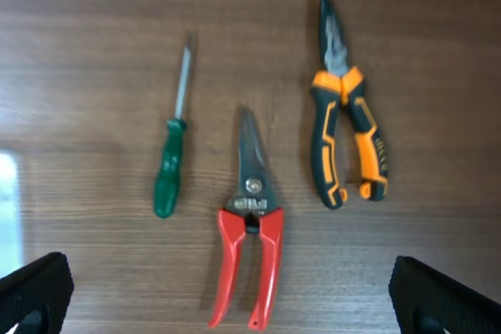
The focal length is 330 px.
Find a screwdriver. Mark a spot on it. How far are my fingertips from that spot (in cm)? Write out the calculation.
Where the fingertips would meet: pixel (230, 271), depth: about 9.5 cm
Screwdriver: pixel (167, 182), depth: about 24.1 cm
Ahead = object depth - fingertip depth = 24.1 - 9.5 = 14.6 cm
Right of the fingertips: about -4.6 cm
Down from the fingertips: about -1.1 cm
Straight-line distance = sqrt(ahead^2 + right^2 + down^2) = sqrt(14.6^2 + (-4.6)^2 + (-1.1)^2) = 15.3 cm
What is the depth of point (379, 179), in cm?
24.9
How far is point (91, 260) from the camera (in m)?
0.258
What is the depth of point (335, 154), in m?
0.266
